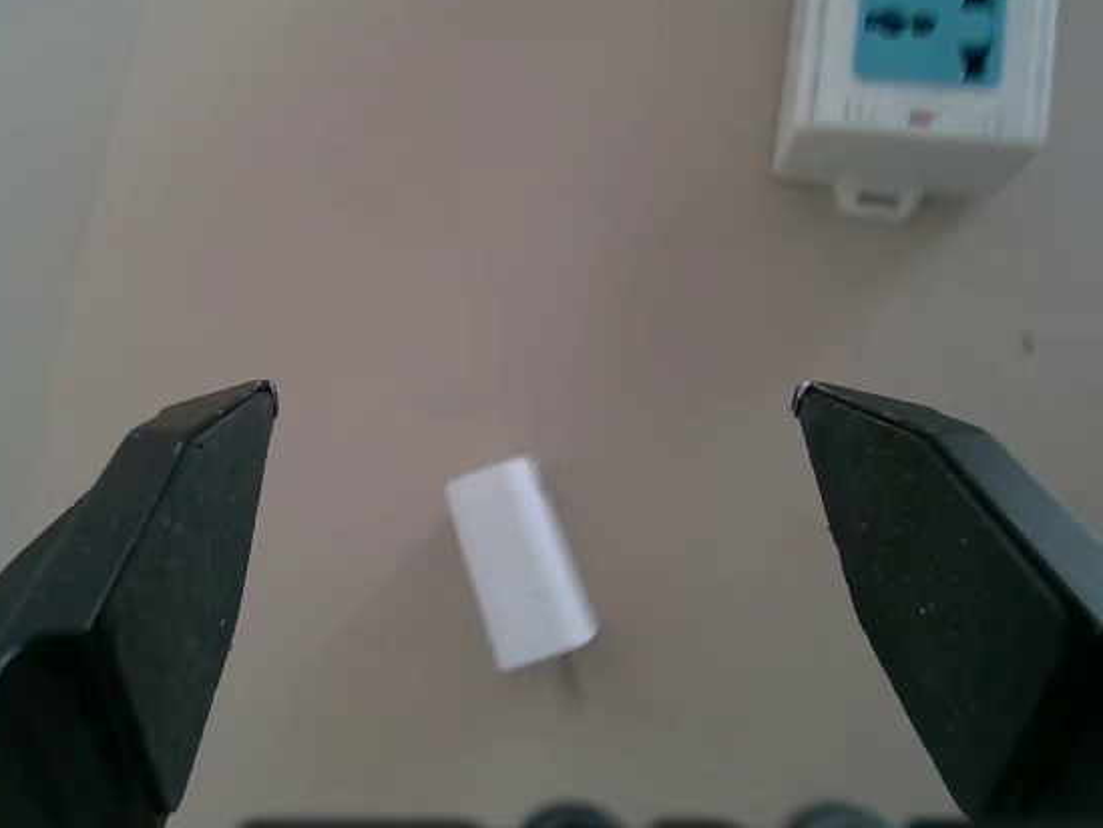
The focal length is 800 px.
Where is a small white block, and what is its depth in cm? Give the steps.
Position in the image: (533, 605)
Edges: (491, 466), (550, 656)
Span in pixels = √((550 - 491)² + (656 - 466)²) = 199 px
Actual span ≈ 4.8 cm
Distance = focal length · actual span / span in pixels = 800 · 4.8 / 199 = 19.3 cm
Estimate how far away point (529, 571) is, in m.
0.197
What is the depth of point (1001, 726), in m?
0.065
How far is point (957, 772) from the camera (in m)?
0.070
